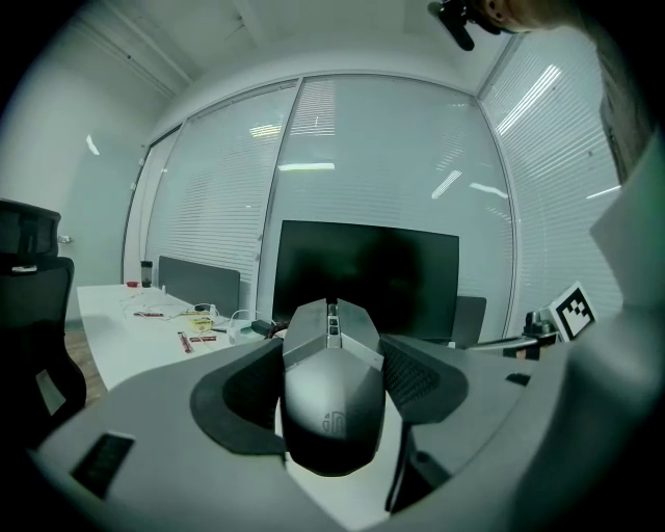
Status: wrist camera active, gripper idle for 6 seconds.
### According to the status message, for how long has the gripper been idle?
6 seconds

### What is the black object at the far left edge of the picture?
An office chair

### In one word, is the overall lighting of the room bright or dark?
Bright

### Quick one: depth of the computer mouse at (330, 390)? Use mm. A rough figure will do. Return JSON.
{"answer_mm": 65}

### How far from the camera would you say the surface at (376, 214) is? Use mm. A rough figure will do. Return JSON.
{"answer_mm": 633}

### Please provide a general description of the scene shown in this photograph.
The photograph shows an office-like room with glass partitions and blinds, seen through a wide-angle lens. A computer mouse is in the foreground between the gripper's dark-padded jaws, with a dark screen and a white desk beyond it. A black chair stands on the left, and part of a person's arm is visible at the upper right.

